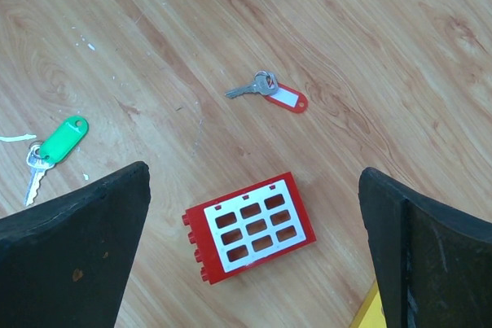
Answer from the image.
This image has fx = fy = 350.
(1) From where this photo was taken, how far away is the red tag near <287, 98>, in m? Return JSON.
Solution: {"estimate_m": 0.352}
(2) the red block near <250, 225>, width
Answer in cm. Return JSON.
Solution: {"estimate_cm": 6.3}
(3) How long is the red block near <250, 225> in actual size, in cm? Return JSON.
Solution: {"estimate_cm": 9.5}
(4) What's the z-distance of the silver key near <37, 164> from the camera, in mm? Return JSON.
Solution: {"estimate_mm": 306}
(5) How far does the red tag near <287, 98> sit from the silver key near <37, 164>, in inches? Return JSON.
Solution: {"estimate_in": 9.3}
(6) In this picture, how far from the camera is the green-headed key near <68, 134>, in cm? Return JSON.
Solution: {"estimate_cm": 31.4}
